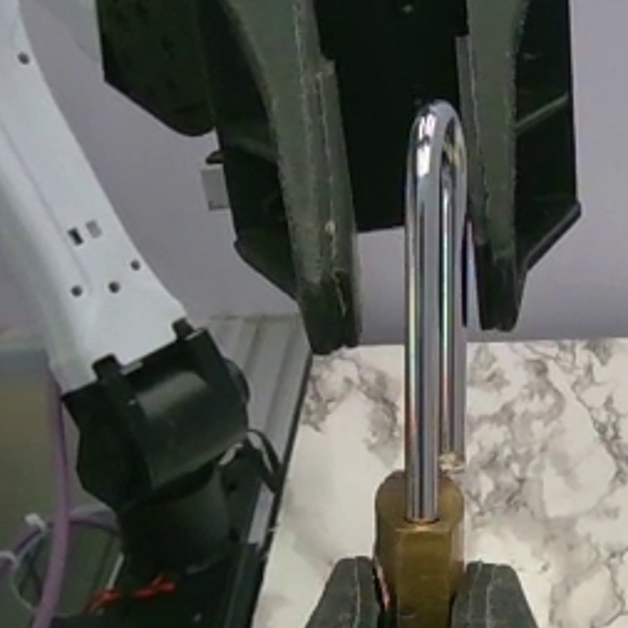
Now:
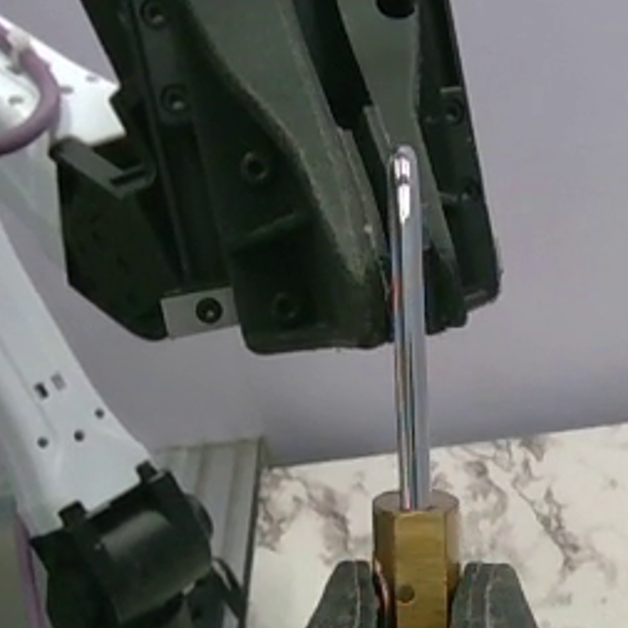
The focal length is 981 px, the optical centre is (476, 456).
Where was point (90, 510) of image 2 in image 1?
[125, 365]
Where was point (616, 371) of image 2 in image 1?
out of view
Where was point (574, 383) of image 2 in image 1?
out of view
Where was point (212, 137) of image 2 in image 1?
moved
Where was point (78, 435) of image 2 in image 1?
[113, 286]
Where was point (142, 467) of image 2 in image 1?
[179, 324]
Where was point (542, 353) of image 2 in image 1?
[619, 252]
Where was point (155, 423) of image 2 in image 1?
[212, 288]
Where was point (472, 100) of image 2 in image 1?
out of view
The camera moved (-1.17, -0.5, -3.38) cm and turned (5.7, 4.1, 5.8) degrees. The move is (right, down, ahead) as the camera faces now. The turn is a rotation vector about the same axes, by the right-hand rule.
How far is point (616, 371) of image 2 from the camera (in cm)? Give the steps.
Match in image 1: out of view, so can't triangulate
Depth ≈ 85.2 cm
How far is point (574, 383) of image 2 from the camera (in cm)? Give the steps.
Match in image 1: out of view, so can't triangulate
Depth ≈ 85.4 cm
